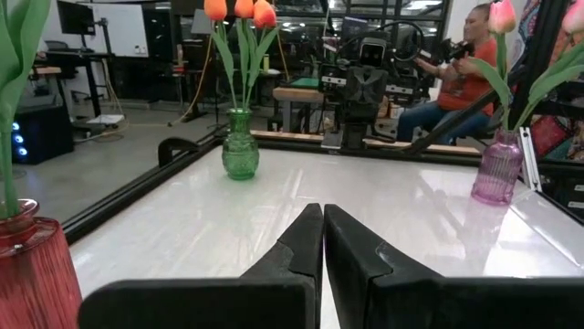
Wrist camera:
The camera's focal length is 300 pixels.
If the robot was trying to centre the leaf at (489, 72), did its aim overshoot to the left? yes
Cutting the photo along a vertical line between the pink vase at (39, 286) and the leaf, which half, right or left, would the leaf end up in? right
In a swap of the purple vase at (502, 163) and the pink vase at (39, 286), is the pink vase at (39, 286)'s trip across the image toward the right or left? right
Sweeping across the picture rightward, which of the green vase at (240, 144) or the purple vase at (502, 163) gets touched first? the green vase
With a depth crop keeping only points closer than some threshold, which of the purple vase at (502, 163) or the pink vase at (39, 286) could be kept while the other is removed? the pink vase
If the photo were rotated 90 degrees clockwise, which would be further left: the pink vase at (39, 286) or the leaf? the pink vase
